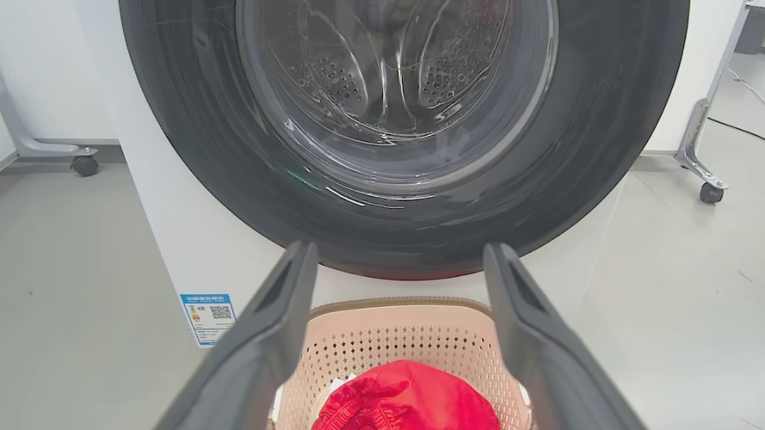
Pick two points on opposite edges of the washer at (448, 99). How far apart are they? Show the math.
Physical span ≈ 50.0 cm
Edge pixels: (108, 99), (666, 99)
Span in the image = 666 - 108 = 558 px
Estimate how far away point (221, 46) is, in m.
0.388
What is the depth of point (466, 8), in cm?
40.3
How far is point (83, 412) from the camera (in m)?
0.539
